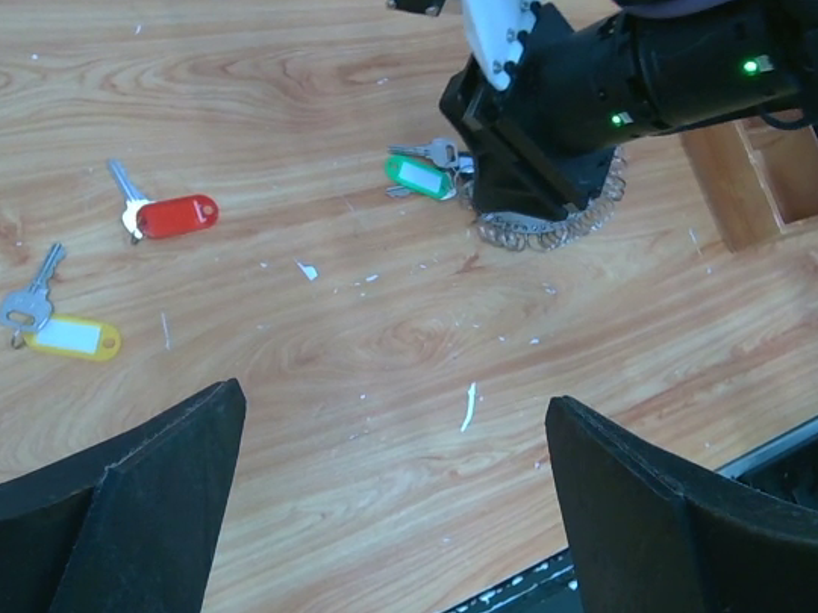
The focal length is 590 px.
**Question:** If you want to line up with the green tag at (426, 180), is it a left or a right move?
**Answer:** right

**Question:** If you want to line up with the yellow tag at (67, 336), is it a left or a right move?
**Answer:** left

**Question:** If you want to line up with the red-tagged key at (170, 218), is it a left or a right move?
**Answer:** left

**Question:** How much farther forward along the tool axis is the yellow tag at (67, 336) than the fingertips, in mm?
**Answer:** 119 mm

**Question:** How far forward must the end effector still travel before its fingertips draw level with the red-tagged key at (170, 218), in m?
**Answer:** 0.194 m

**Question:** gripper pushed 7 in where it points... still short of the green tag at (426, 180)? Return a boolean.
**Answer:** true

